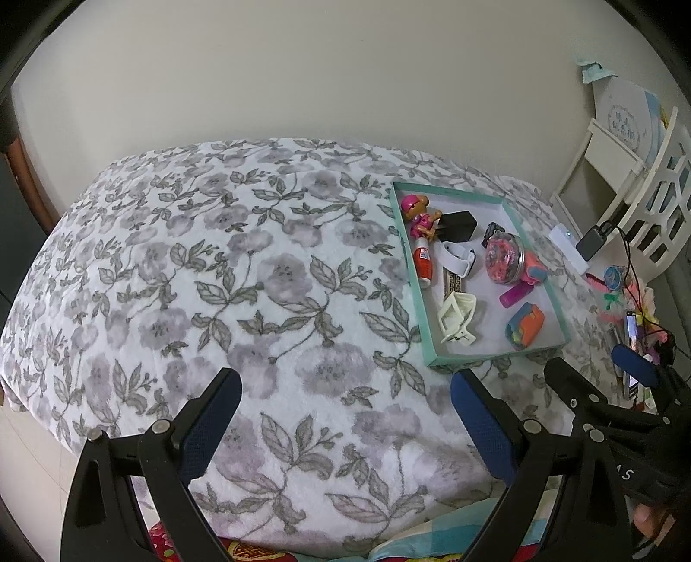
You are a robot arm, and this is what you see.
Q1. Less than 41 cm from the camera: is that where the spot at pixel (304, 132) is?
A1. nope

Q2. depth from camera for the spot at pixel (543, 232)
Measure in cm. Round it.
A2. 43 cm

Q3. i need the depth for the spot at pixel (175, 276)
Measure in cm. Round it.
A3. 31 cm

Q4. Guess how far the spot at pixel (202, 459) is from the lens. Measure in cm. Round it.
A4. 7 cm

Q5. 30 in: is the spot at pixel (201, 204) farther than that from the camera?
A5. nope

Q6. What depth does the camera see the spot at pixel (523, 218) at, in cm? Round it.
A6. 45 cm

